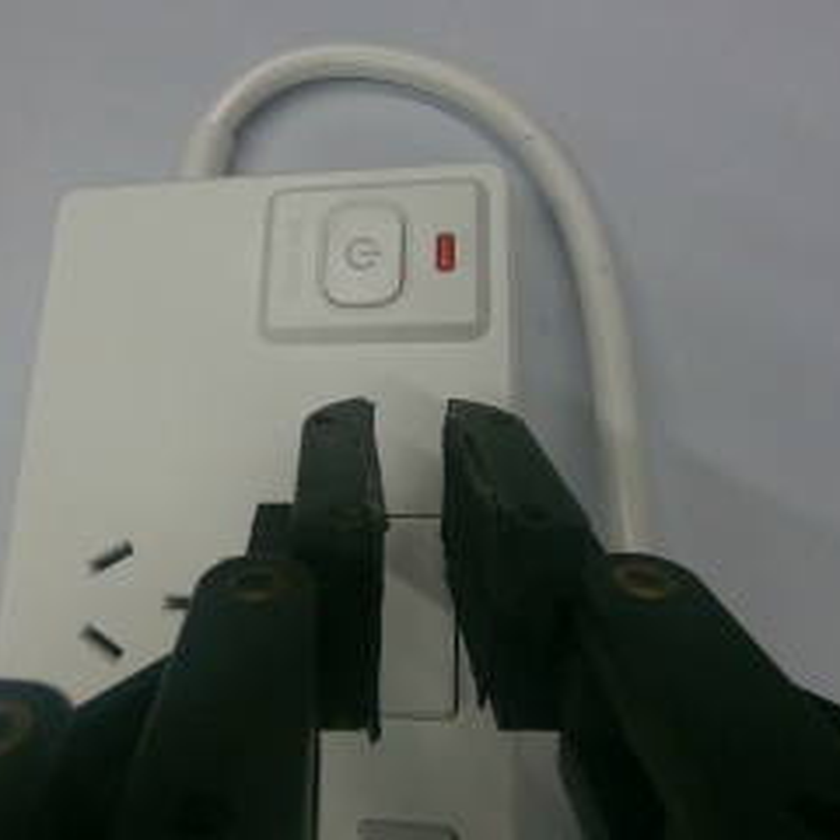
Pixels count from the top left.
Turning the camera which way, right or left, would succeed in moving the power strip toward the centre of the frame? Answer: left
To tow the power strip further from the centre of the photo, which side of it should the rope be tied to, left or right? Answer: left
